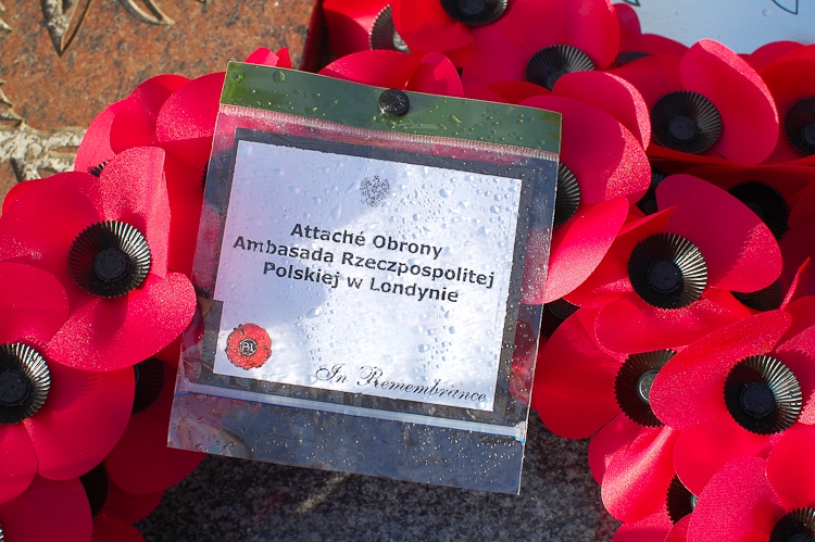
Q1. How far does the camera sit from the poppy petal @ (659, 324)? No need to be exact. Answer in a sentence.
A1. It's about 39 centimeters away.

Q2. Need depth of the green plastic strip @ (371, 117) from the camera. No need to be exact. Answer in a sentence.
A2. I'd say 39 centimeters.

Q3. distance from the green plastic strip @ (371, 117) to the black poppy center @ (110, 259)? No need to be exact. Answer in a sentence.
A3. It's about 11 centimeters.

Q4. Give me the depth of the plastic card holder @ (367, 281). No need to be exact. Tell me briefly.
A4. Depth: 38 centimeters.

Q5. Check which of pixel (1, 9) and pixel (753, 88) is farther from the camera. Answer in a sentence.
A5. I'd go with pixel (1, 9).

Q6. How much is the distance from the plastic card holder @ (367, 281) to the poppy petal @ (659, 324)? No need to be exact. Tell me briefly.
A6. 11 centimeters or so.

